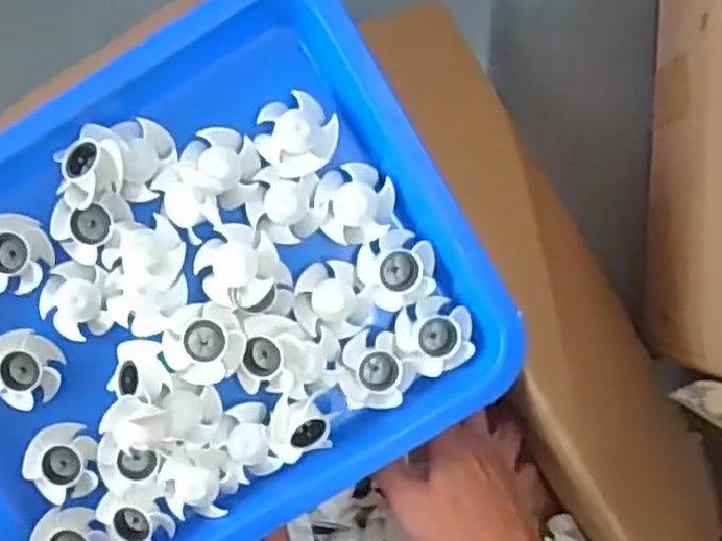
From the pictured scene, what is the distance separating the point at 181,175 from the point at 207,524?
0.20 meters

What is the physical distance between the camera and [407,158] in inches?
16.63

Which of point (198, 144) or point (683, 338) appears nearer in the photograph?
point (198, 144)

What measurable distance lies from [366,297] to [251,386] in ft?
0.27

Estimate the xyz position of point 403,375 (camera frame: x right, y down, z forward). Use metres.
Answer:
(0.022, 0.061, 0.433)

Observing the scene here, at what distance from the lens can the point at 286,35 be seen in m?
0.41

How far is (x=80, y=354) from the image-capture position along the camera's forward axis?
409 mm

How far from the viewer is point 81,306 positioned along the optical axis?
1.299 ft

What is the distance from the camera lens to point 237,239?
40.0 cm

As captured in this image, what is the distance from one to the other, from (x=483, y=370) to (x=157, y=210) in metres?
0.20

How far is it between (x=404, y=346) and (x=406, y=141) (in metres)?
0.11

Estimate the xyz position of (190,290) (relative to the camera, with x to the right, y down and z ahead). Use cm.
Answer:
(-9.7, 1.1, 41.0)

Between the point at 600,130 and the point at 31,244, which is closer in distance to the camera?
the point at 31,244

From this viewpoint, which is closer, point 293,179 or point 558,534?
point 293,179

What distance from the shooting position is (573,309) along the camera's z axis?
484mm

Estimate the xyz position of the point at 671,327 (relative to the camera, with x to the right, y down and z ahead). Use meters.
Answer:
(0.193, 0.038, 0.515)

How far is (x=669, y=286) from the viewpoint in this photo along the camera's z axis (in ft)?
1.70

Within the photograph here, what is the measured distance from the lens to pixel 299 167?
1.351ft

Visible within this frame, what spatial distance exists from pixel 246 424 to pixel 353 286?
100mm

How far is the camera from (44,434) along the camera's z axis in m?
0.40

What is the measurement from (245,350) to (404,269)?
103 millimetres
